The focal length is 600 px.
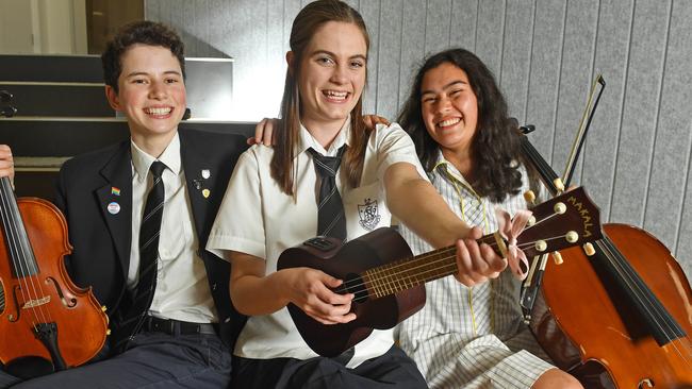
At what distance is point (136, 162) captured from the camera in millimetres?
1460

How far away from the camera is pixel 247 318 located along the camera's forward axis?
1436 millimetres

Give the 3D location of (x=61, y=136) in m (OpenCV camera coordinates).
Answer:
(-1.59, -0.32, 3.32)

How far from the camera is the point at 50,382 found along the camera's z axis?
116cm

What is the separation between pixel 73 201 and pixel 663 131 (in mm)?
1692

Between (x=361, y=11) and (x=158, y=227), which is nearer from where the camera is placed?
(x=158, y=227)

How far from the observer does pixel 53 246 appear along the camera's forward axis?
1.29m

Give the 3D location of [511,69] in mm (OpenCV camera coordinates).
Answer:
(635, -480, 2283)

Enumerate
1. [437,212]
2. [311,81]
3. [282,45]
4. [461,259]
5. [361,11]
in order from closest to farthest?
[461,259] < [437,212] < [311,81] < [361,11] < [282,45]

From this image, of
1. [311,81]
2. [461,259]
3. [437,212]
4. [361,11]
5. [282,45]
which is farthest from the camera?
[282,45]

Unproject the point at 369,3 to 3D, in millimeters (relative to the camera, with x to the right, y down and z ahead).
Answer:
(122, -971, 3023)

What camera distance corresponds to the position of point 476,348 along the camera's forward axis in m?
1.40

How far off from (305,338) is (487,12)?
1676 millimetres

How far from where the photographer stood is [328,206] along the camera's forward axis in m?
1.32

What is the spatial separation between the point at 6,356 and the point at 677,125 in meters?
1.87

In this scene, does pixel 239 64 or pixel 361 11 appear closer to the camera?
pixel 361 11

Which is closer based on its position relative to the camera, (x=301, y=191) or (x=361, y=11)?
(x=301, y=191)

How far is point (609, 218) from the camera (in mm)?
2021

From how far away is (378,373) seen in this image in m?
1.28

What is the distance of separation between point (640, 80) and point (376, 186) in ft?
3.48

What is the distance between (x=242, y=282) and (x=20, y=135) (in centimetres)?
261

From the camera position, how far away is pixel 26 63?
147 inches

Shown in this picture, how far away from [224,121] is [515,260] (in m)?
2.94
